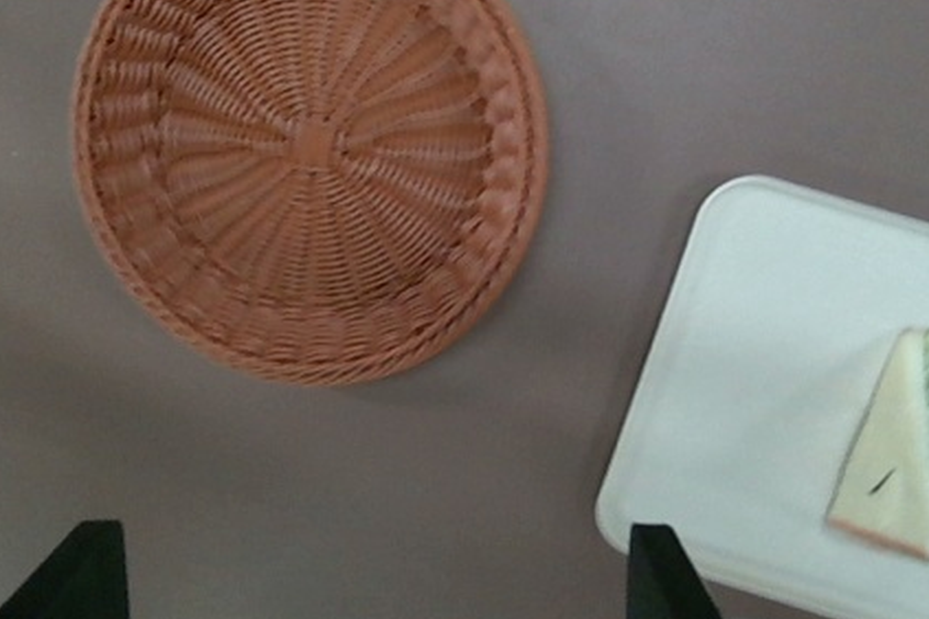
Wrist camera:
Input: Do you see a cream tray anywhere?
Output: Yes.
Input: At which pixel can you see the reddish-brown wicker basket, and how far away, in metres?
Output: (310, 134), 0.543 m
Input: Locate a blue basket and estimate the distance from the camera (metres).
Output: I'd need a view that shows the blue basket, and this one doesn't.
